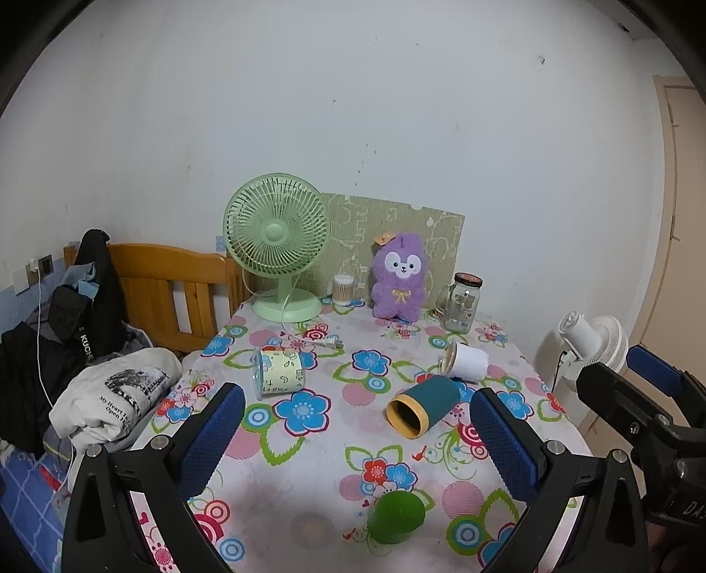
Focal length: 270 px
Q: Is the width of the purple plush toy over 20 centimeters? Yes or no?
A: No.
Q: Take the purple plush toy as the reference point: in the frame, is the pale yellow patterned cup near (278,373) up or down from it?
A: down
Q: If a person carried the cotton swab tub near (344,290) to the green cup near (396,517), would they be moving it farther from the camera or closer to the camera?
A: closer
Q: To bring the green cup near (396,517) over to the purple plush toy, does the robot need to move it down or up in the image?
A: up
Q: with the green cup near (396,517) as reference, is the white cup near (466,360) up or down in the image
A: up
